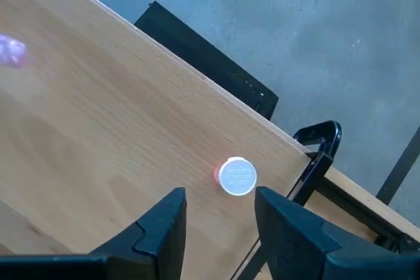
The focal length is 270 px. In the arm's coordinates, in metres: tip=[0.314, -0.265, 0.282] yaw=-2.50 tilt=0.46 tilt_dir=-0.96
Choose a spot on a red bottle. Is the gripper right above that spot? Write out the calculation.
Red bottle: at (237, 177)
Spot straight below the gripper: (208, 187)
Offset right in the picture ≈ 0.017 m
Offset up in the picture ≈ 0.008 m
Picture right, in the arm's axes = (cos(yaw), sin(yaw)) = (cos(-2.50), sin(-2.50)) = (-0.801, -0.598)
Picture up, in the arm's axes = (-sin(yaw), cos(yaw)) = (0.598, -0.801)
Move = offset right · picture right + offset up · picture up = 0.017 · (-0.801, -0.598) + 0.008 · (0.598, -0.801) = (-0.009, -0.017) m
New position = tip + move = (0.314, -0.265) + (-0.009, -0.017) = (0.305, -0.282) m
Distance to move = √((-0.009)² + (-0.017)²) = 0.019 m
Lined up (within 0.02 m)? 0.019 < 0.02, so yes
